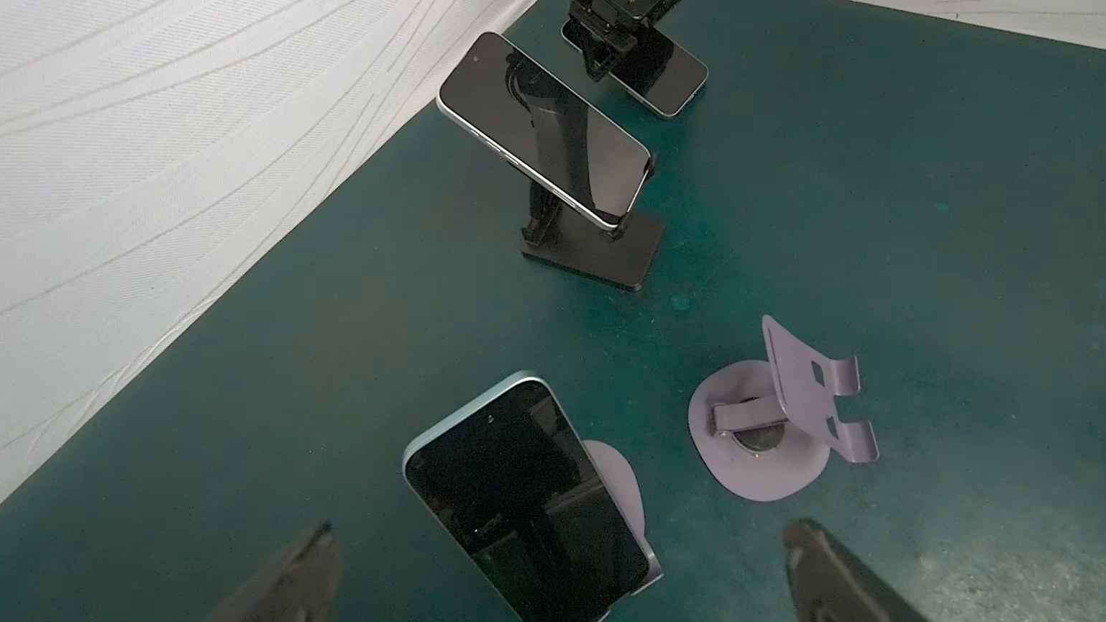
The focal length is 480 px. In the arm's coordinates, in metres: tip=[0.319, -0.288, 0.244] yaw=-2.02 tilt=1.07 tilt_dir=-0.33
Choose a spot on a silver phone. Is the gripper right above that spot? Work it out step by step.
Silver phone: pixel (518, 108)
Going straight down, the gripper lands at: (639, 599)
Error right in the picture: about -0.046 m
Error up in the picture: about 0.260 m
Picture right, in the arm's axes = (cos(yaw), sin(yaw)) = (cos(-2.02), sin(-2.02)) = (-0.434, -0.901)
Picture up, in the arm's axes = (-sin(yaw), cos(yaw)) = (0.901, -0.434)
Move = error right * picture right + error up * picture up = -0.046 * (-0.434, -0.901) + 0.260 * (0.901, -0.434) = (0.254, -0.071) m
Goal = tip + move = (0.319, -0.288) + (0.254, -0.071) = (0.573, -0.359) m
Distance to move = sqrt(0.254^2 + (-0.071)^2) = 0.264 m
Lined up (within 0.02 m)? 0.264 >= 0.02, so no
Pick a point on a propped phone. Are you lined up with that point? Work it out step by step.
Propped phone: pixel (499, 468)
Going straight down, the gripper lands at: (639, 599)
Error right in the picture: about -0.049 m
Error up in the picture: about 0.044 m
Picture right, in the arm's axes = (cos(yaw), sin(yaw)) = (cos(-2.02), sin(-2.02)) = (-0.434, -0.901)
Picture up, in the arm's axes = (-sin(yaw), cos(yaw)) = (0.901, -0.434)
Move = error right * picture right + error up * picture up = -0.049 * (-0.434, -0.901) + 0.044 * (0.901, -0.434) = (0.061, 0.025) m
Goal = tip + move = (0.319, -0.288) + (0.061, 0.025) = (0.380, -0.263) m
Distance to move = sqrt(0.061^2 + 0.025^2) = 0.066 m
Lined up (within 0.02 m)? 0.066 >= 0.02, so no
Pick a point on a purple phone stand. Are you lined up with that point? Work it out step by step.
Purple phone stand: pixel (767, 426)
Going straight down, the gripper lands at: (639, 599)
Error right in the picture: about 0.088 m
Error up in the picture: about 0.082 m
Picture right, in the arm's axes = (cos(yaw), sin(yaw)) = (cos(-2.02), sin(-2.02)) = (-0.434, -0.901)
Picture up, in the arm's axes = (-sin(yaw), cos(yaw)) = (0.901, -0.434)
Move = error right * picture right + error up * picture up = 0.088 * (-0.434, -0.901) + 0.082 * (0.901, -0.434) = (0.036, -0.115) m
Goal = tip + move = (0.319, -0.288) + (0.036, -0.115) = (0.355, -0.403) m
Distance to move = sqrt(0.036^2 + (-0.115)^2) = 0.121 m
Lined up (within 0.02 m)? 0.121 >= 0.02, so no
